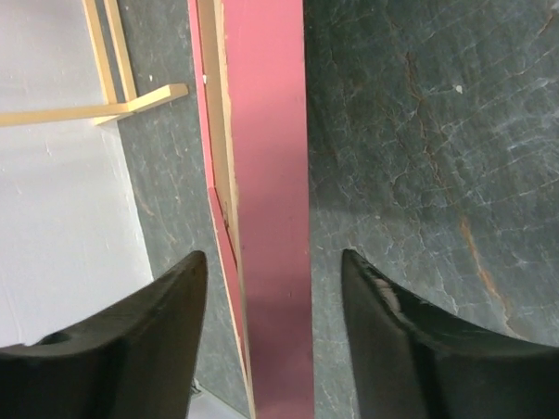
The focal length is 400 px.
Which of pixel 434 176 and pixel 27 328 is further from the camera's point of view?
pixel 27 328

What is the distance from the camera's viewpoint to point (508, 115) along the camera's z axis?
219 mm

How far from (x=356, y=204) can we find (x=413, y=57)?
113 mm

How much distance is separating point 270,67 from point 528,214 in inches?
7.64

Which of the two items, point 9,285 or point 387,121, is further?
point 9,285

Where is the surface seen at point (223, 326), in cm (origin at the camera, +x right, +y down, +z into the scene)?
(-7.4, 15.5, 53.0)

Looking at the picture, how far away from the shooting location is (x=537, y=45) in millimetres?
202

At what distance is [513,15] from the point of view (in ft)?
0.68

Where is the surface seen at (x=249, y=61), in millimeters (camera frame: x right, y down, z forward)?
(-7, -35, 96)

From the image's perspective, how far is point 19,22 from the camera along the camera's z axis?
1.870ft

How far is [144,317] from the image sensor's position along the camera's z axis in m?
0.09

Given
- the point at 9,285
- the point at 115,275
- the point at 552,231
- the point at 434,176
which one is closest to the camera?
the point at 552,231

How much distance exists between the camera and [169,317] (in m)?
0.10

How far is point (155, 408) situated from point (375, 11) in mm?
263

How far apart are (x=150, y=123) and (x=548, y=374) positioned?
559mm

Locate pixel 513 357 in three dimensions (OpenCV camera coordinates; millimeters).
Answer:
(24, 15, 42)

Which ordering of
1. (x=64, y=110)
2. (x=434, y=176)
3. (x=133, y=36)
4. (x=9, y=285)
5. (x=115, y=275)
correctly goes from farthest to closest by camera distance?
(x=115, y=275), (x=9, y=285), (x=133, y=36), (x=64, y=110), (x=434, y=176)

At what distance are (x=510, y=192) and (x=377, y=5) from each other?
0.474 feet

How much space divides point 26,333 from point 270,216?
2.099 ft

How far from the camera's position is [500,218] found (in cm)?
23.6

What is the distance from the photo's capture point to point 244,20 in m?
0.09

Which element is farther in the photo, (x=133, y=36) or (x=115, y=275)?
(x=115, y=275)

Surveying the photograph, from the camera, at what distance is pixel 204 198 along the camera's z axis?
0.49 meters
